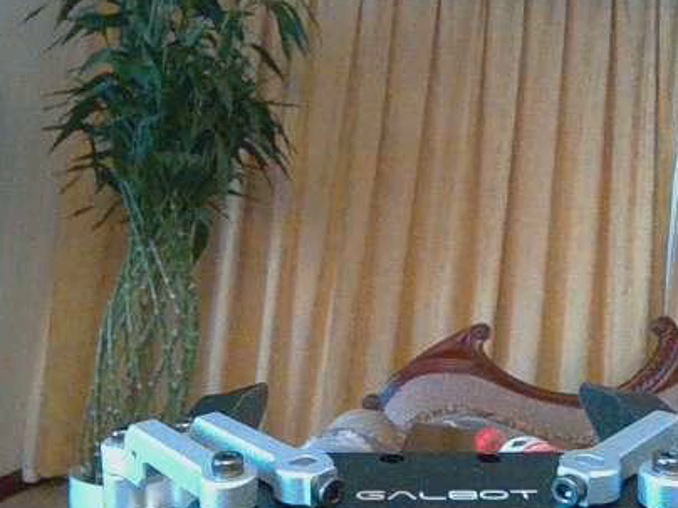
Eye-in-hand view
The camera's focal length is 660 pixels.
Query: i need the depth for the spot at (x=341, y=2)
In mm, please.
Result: Approximately 2716 millimetres.
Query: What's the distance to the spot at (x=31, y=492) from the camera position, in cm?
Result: That's 275.7 centimetres.
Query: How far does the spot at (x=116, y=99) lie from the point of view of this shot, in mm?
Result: 1997 millimetres or so.
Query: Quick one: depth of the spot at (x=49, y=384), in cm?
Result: Estimated at 281.3 centimetres.
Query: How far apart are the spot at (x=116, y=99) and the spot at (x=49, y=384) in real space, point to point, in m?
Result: Roughly 1.390 metres in a straight line.
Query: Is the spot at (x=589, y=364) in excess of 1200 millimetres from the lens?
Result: Yes
